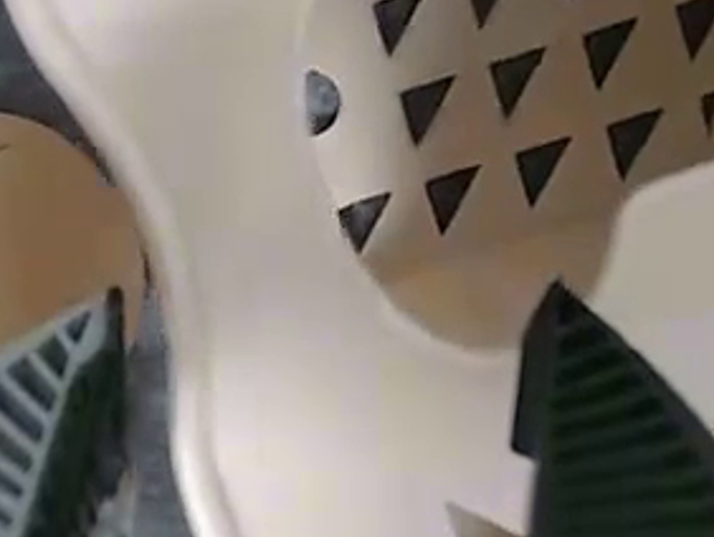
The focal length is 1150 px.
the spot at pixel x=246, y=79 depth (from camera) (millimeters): 122
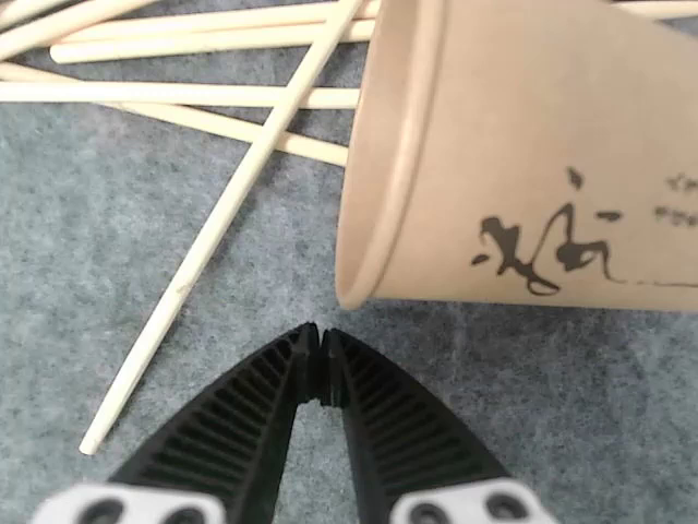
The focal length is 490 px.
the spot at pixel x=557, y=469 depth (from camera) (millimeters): 131
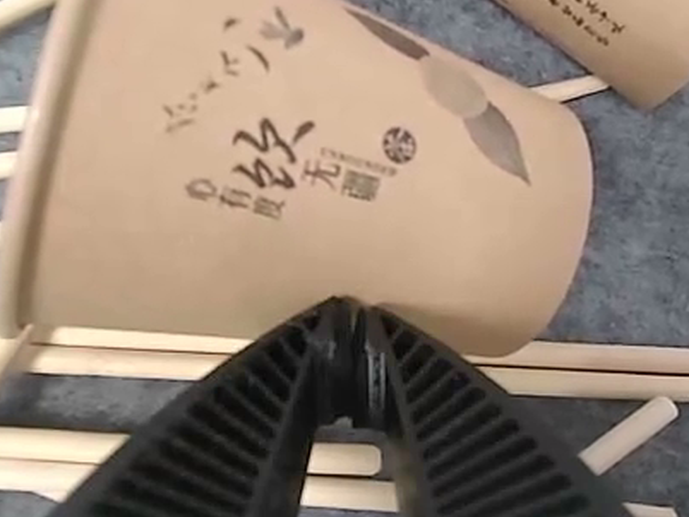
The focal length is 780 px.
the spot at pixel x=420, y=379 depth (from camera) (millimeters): 109
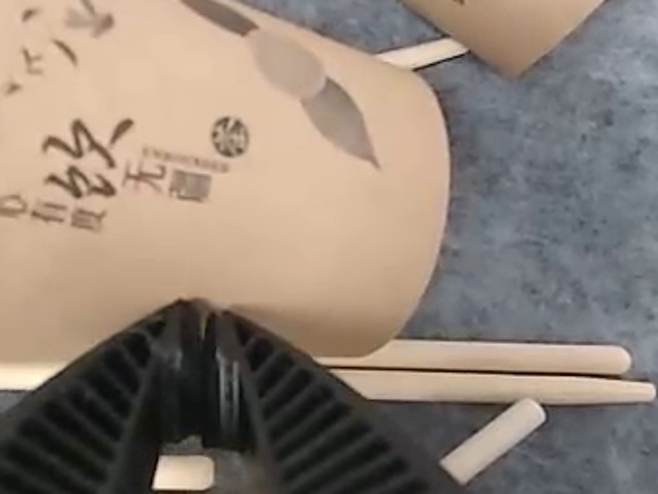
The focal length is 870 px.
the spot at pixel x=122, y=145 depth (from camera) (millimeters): 106
